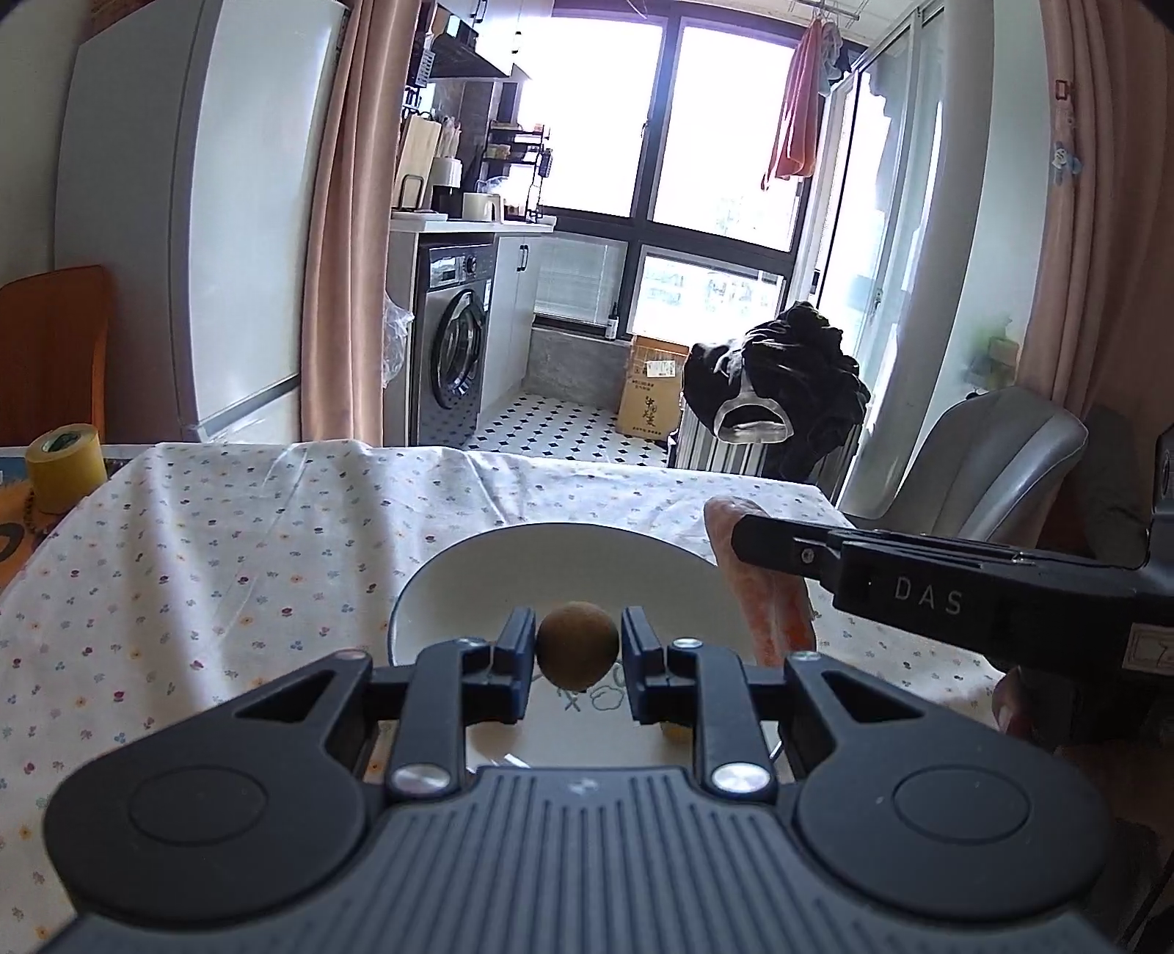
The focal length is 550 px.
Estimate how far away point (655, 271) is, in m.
2.662
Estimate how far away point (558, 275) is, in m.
2.748
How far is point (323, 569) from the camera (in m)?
0.322
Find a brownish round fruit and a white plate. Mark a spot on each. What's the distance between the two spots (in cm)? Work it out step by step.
Brownish round fruit: at (577, 647), depth ≈ 13.0 cm
White plate: at (467, 591), depth ≈ 29.5 cm
Gap in the image plane ≈ 6.5 cm
Depth gap = 29.5 - 13.0 = 16.5 cm
Total distance = √(gap in the image plane² + depth gap²) = √(6.5² + 16.5²) = 17.7 cm
